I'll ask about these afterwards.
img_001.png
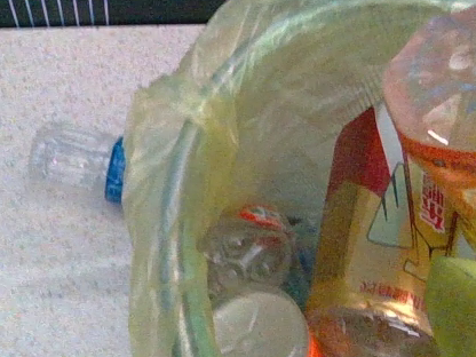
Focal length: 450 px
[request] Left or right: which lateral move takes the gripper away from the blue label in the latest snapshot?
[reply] Right
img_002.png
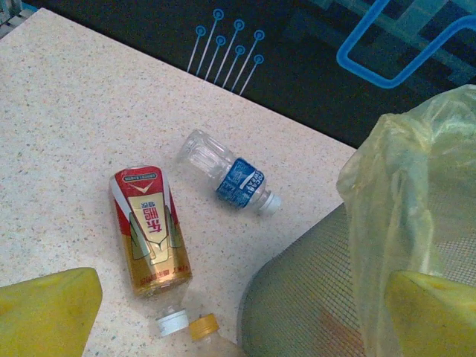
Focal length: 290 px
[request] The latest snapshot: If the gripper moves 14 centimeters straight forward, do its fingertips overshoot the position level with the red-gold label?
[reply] No
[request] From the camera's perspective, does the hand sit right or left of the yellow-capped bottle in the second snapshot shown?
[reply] Right
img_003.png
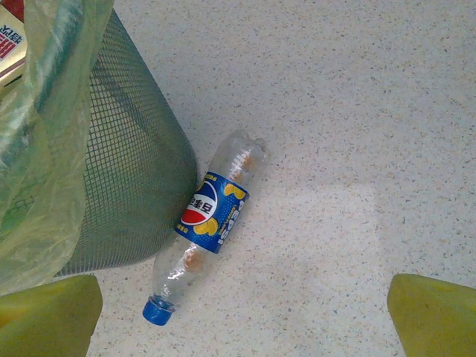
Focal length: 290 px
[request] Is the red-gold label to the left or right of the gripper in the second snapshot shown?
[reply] Left
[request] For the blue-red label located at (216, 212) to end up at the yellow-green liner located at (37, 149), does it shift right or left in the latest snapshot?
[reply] Left
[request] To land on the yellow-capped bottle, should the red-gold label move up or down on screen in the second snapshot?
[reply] Down
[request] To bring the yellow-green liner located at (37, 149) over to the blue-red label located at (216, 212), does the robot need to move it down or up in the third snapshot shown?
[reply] Down
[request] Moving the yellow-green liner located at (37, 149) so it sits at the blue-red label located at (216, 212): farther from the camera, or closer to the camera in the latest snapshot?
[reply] Farther
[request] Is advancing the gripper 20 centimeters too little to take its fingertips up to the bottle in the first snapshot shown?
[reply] Yes
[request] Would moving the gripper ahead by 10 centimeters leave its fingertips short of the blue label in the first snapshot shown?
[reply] Yes
